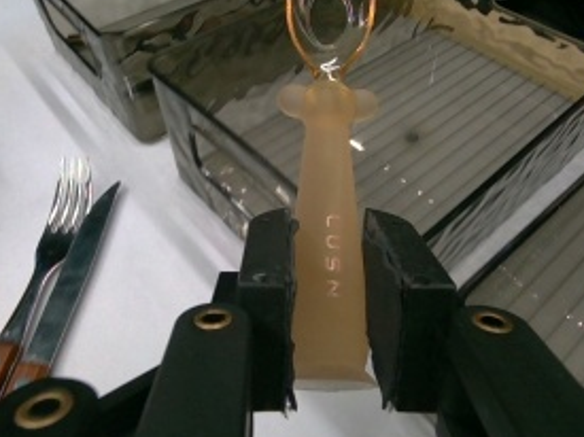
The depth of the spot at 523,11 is 326 mm.
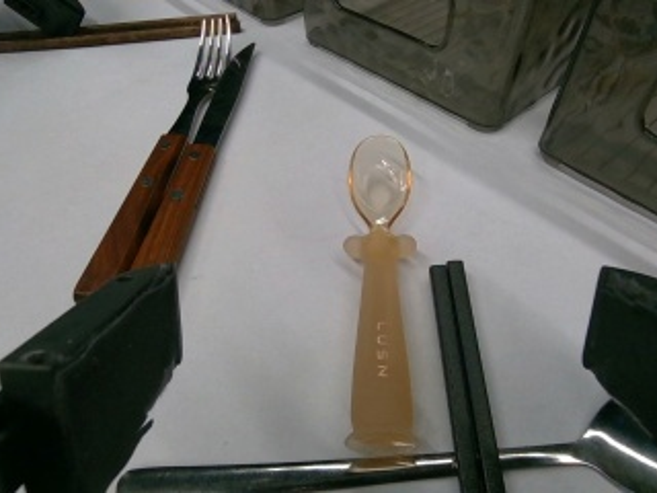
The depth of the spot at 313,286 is 170 mm.
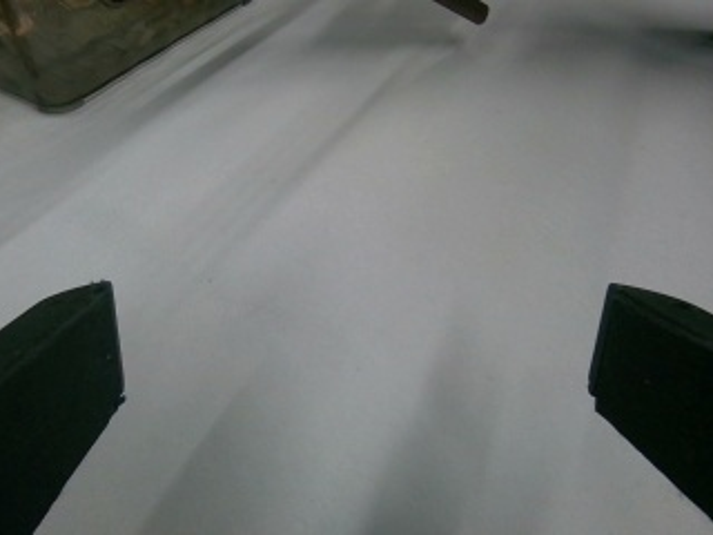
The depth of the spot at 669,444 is 72 mm.
